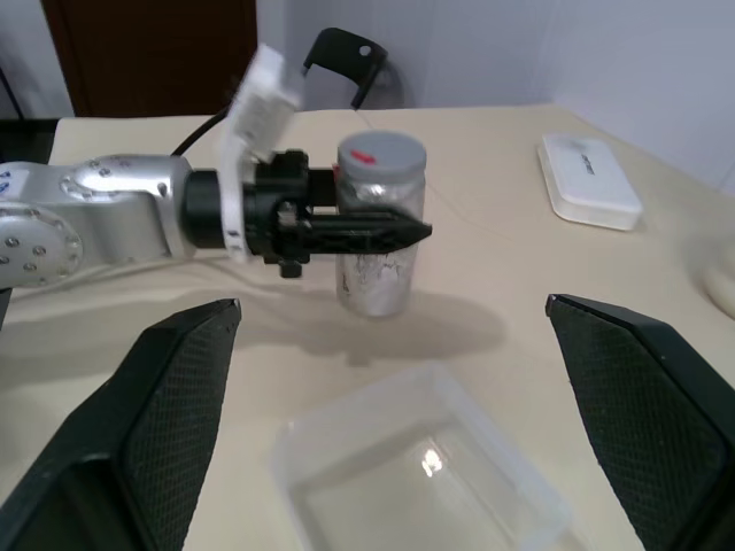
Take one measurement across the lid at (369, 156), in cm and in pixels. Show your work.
True size ≈ 4.9 cm
Endpoints: (338, 156), (425, 156)
Apparent size = 425 - 338 = 87 px
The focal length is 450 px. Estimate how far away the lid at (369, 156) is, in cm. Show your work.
Distance from the camera = focal length · true size / apparent size = 450 · 4.9 / 87 = 25.3 cm
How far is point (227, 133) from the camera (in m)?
0.222
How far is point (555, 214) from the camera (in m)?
0.503
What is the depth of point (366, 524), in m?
0.232
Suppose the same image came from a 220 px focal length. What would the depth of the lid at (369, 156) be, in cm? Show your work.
Distance from the camera = focal length · true size / apparent size = 220 · 4.9 / 87 = 12.4 cm
